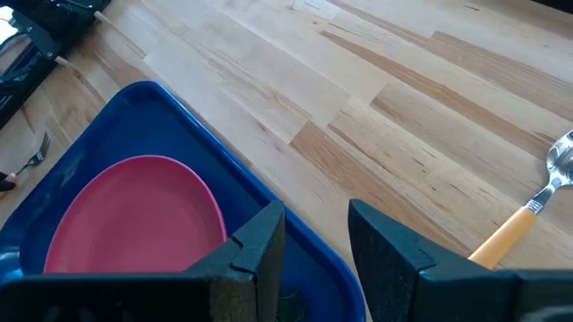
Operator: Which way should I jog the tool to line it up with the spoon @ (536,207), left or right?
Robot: right
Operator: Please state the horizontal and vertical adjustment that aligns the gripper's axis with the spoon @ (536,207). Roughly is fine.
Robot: right 20 centimetres and down 7 centimetres
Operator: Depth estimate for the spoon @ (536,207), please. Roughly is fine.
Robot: approximately 25 centimetres
